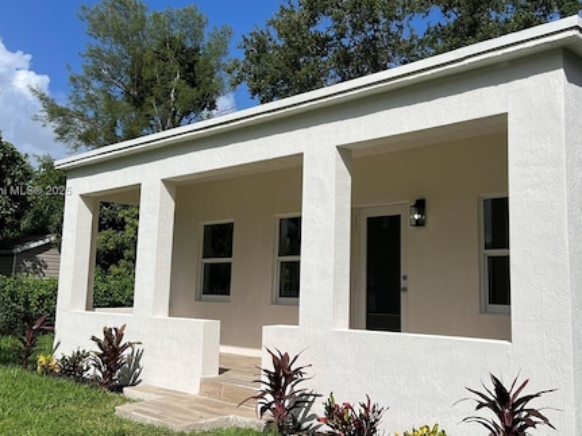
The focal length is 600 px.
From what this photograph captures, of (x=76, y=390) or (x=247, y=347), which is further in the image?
(x=247, y=347)

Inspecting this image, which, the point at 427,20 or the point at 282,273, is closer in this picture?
the point at 282,273

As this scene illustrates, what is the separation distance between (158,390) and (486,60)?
5724mm

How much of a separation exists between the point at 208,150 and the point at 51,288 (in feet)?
31.0

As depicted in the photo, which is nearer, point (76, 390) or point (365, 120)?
point (365, 120)

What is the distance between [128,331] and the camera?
28.8 feet

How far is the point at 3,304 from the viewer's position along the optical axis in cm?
1607

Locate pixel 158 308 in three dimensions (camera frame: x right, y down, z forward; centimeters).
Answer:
(-181, 124, 847)

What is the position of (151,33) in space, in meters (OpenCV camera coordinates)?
(-6.42, -8.59, 27.94)

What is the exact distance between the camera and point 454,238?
7.34 meters

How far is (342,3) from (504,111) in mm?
19868

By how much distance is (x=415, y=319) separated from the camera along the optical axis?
7.63 m

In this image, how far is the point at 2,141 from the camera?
708 inches

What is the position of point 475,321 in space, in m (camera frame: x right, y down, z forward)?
(2.20, 1.23, 7.04)

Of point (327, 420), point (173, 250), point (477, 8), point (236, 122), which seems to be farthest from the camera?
point (477, 8)

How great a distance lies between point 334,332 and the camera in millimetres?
5946

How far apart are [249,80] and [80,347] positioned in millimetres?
17802

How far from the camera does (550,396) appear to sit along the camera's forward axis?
14.0 feet

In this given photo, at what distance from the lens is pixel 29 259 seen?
21.7 metres

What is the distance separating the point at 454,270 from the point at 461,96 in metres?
2.77

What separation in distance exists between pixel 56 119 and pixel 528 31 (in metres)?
26.1

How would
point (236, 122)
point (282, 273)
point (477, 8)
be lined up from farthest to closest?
point (477, 8), point (282, 273), point (236, 122)

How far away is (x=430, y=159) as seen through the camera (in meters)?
7.68
